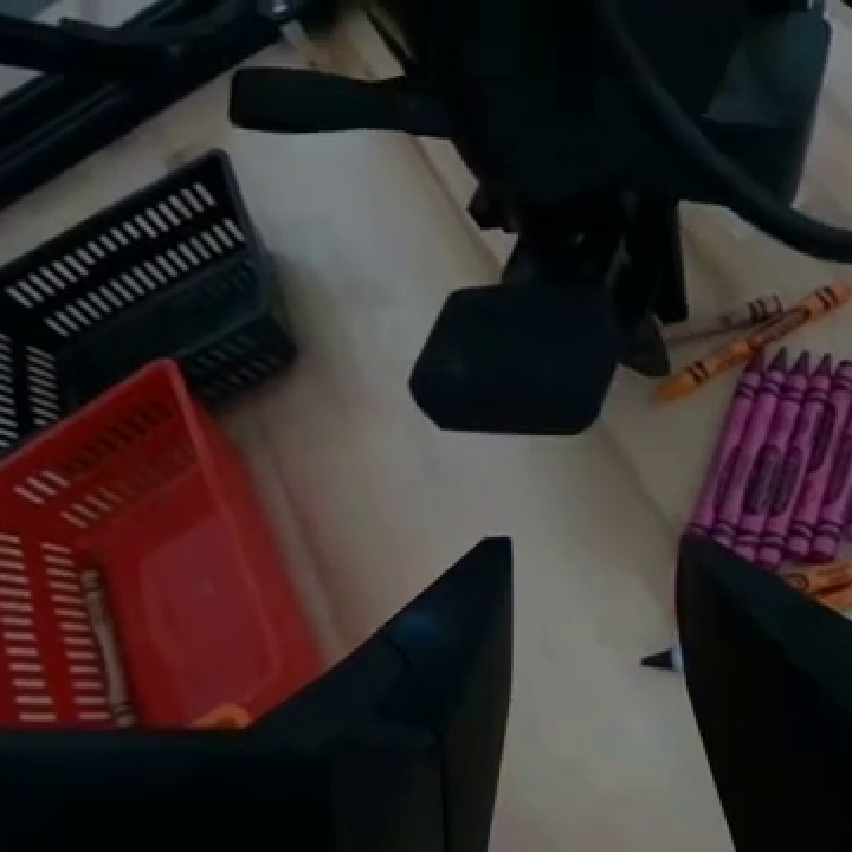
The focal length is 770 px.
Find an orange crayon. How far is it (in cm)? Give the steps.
Position in the image: (831, 297)
Opposite edges: (655, 399), (850, 286)
Span in the image = √((850 - 655)² + (399 - 286)²) = 225 px
True span ≈ 9.3 cm
Depth = focal length · true span / span in the image = 770 · 9.3 / 225 = 31.8 cm
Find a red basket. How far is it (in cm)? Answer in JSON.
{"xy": [121, 498], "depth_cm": 35.7}
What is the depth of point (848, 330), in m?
0.313
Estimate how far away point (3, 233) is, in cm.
48.0
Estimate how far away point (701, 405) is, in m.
0.316
